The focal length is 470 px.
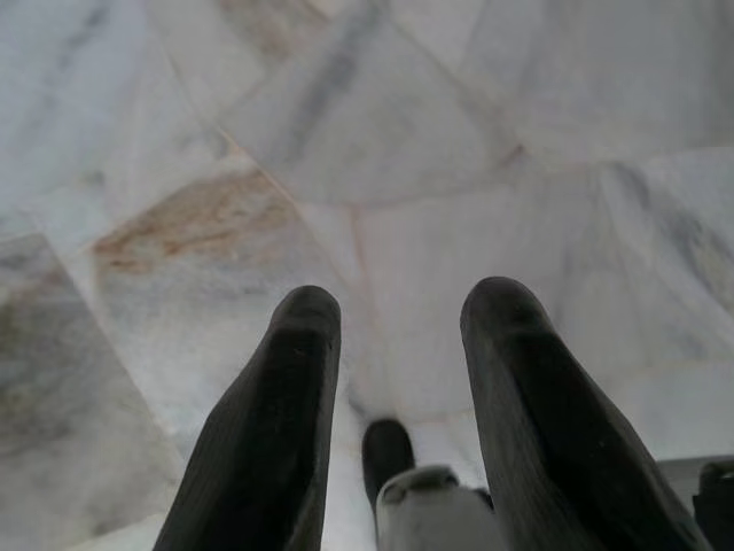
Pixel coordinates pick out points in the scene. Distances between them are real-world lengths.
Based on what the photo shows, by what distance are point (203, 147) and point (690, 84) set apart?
83.1cm

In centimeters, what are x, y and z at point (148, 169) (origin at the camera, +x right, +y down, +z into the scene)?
(-32.3, -15.7, 65.9)

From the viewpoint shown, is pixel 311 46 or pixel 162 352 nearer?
pixel 162 352

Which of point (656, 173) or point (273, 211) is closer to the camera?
point (273, 211)

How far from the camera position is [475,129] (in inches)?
27.51

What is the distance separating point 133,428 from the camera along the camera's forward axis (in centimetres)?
62.2

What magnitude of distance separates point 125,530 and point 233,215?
17.51 inches

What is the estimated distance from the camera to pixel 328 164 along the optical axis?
676 mm

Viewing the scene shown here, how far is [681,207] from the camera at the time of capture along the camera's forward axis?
720 mm

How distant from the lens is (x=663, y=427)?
2.211 feet

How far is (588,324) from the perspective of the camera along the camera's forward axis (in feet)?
2.230

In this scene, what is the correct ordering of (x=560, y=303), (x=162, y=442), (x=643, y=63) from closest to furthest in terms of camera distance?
(x=162, y=442) < (x=560, y=303) < (x=643, y=63)

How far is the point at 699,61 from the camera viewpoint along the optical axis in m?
0.832

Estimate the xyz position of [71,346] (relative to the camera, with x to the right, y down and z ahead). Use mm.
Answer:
(-413, 91, 628)

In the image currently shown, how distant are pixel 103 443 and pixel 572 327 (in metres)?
0.672

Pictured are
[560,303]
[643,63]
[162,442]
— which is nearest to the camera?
[162,442]

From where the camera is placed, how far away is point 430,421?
0.649 m

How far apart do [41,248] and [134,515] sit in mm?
386

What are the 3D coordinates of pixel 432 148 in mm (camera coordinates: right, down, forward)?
(87, -194, 689)

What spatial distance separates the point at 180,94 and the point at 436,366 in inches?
21.33

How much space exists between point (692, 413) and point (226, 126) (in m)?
0.799

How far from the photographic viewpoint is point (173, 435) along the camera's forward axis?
2.051ft
